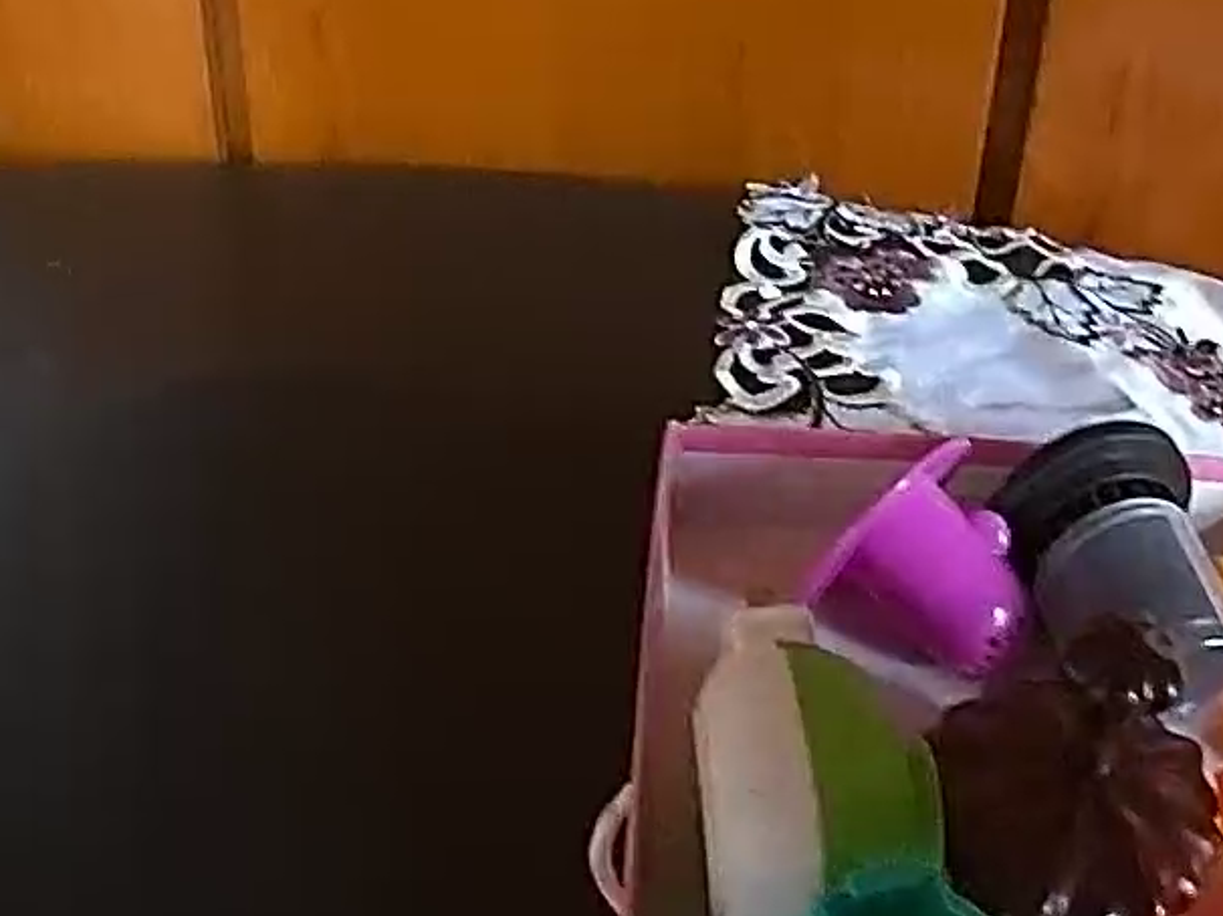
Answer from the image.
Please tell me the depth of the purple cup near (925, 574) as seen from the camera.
281 millimetres
